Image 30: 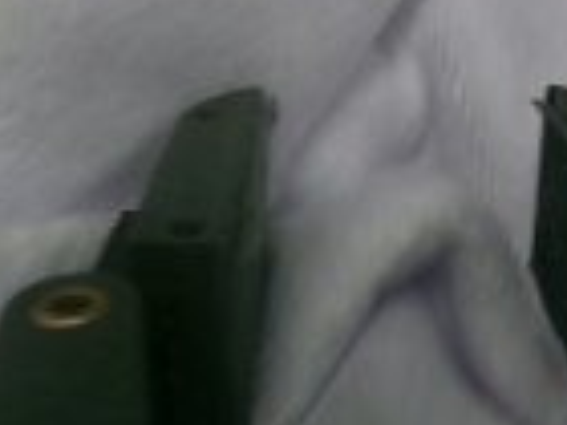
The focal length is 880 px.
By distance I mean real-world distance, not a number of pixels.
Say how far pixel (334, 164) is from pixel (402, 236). About 2.0 centimetres.
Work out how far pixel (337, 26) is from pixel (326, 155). About 2.1 centimetres, straight-line.
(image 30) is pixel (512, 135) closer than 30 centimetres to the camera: Yep
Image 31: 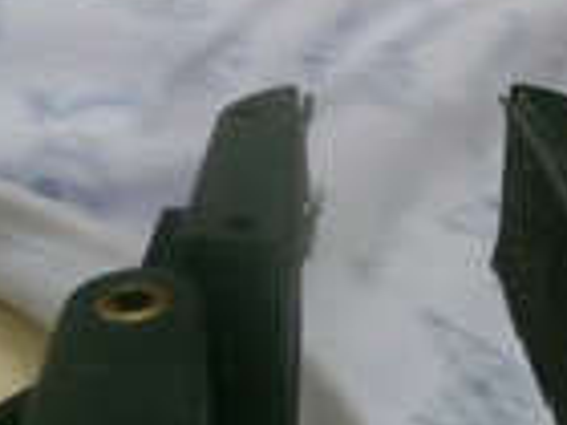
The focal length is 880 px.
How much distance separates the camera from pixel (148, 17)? I'd estimate 22.5 centimetres.
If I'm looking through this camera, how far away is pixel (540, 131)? I'd say 9.0 centimetres.
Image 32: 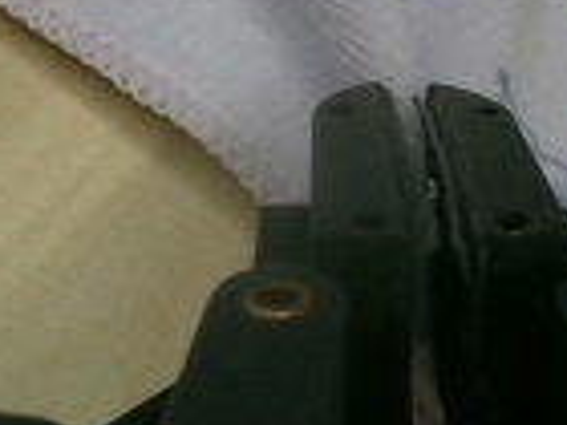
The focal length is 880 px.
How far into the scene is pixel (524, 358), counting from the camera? I'd say 7.8 centimetres.
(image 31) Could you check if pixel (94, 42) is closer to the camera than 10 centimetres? Nope
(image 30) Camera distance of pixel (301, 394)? Pixel (301, 394) sits about 10.2 centimetres away.
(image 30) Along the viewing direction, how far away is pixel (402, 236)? 11.1 centimetres or so.
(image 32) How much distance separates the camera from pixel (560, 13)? Depth: 14.3 centimetres.
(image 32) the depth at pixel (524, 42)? Pixel (524, 42) sits about 13.7 centimetres away.
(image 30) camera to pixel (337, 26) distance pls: The camera is 13.2 centimetres from pixel (337, 26).
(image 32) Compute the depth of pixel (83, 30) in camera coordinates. The camera is 11.7 centimetres from pixel (83, 30).
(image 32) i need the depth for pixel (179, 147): Estimated at 12.2 centimetres.
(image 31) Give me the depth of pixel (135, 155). Estimated at 19.3 centimetres.
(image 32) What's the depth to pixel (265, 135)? It's about 11.3 centimetres away.
